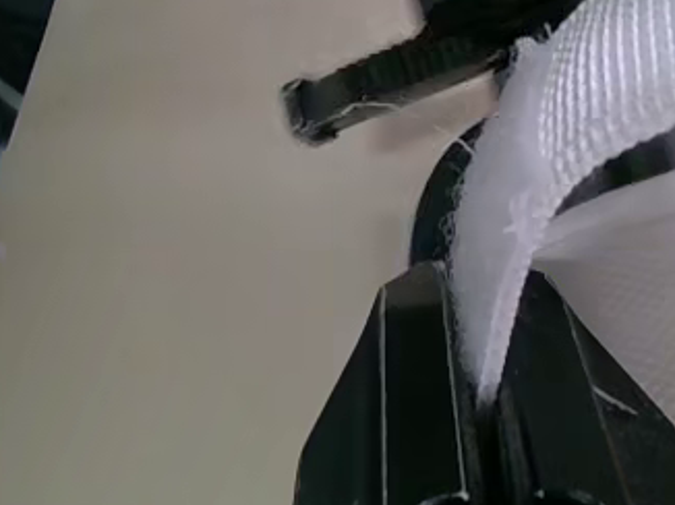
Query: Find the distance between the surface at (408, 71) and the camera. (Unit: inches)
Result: 5.2 inches
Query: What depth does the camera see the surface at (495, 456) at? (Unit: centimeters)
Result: 7.0 centimeters
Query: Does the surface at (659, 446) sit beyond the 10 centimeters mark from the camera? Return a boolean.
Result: false
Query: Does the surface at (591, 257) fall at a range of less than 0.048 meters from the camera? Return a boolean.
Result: false
